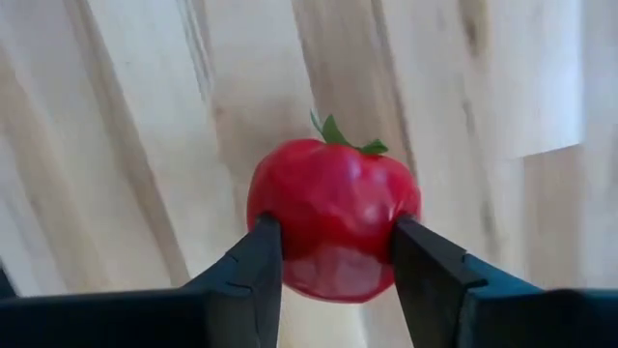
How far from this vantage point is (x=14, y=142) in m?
0.15

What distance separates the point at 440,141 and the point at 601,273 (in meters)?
0.13

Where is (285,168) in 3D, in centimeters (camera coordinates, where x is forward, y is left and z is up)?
(10.8, 1.0, 0.2)

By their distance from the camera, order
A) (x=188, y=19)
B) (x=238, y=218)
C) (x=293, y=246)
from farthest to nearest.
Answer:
(x=238, y=218) → (x=188, y=19) → (x=293, y=246)

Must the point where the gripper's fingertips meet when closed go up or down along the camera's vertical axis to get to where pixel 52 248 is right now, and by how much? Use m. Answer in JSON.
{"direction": "down", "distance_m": 0.020}

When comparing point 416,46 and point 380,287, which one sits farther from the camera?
point 416,46

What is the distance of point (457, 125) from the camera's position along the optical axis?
0.16 m

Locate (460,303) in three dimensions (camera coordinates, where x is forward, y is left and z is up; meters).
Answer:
(0.062, -0.029, -0.025)

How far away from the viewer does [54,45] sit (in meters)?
0.14

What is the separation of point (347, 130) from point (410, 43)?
0.05 m

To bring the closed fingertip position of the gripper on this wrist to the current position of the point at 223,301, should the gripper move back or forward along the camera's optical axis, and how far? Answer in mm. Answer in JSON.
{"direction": "back", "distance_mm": 65}

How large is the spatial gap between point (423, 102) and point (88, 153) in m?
0.17

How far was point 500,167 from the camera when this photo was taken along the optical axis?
0.16 metres

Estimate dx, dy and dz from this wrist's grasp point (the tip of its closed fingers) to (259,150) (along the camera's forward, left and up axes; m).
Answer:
(0.046, 0.037, 0.031)

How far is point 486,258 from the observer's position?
0.18m

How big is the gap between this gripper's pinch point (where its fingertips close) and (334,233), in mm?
10

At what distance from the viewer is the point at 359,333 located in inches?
7.36

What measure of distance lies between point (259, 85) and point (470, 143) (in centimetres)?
11.0

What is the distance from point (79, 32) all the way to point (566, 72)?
0.23 meters

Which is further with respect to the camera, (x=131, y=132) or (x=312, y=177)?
(x=131, y=132)

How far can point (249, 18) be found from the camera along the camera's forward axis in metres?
0.14

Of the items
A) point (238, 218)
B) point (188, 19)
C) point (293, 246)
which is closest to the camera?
point (293, 246)

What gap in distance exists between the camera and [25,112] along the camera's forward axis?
146mm

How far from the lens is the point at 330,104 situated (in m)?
0.15

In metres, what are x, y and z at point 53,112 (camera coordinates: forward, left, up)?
(0.147, 0.123, 0.030)

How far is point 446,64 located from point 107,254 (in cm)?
19.9
